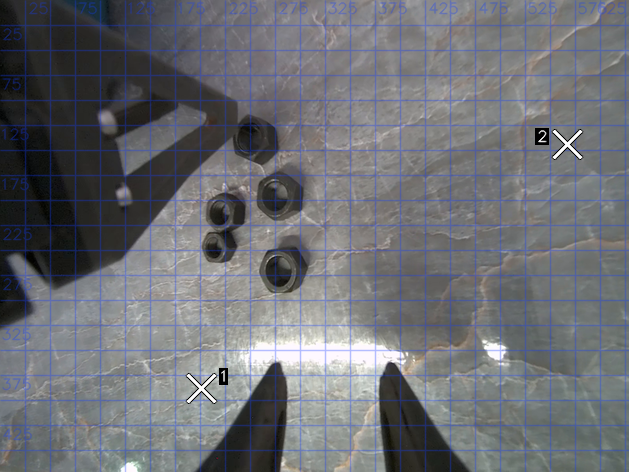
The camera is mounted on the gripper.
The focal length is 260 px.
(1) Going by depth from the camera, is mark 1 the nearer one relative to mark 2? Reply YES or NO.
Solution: NO
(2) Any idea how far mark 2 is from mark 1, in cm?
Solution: ~24.8 cm
